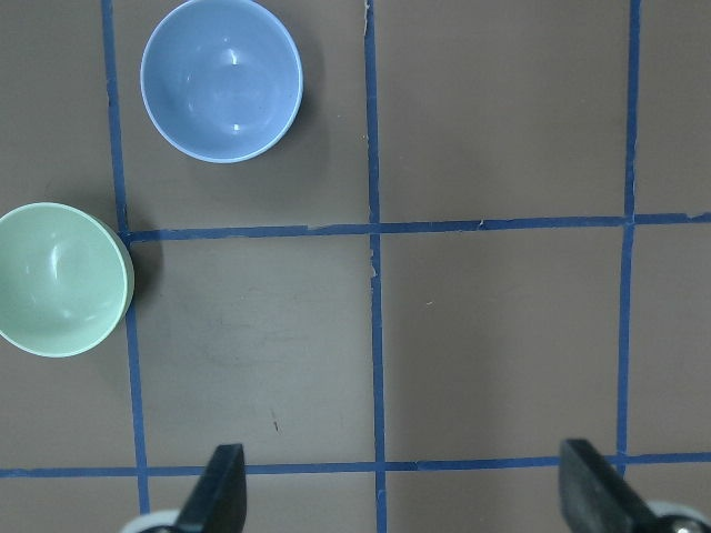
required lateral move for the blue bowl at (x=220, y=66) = left
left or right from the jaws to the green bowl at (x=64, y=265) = left
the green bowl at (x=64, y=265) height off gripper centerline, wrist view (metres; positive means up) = 0.023
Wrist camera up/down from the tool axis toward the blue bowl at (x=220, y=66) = up
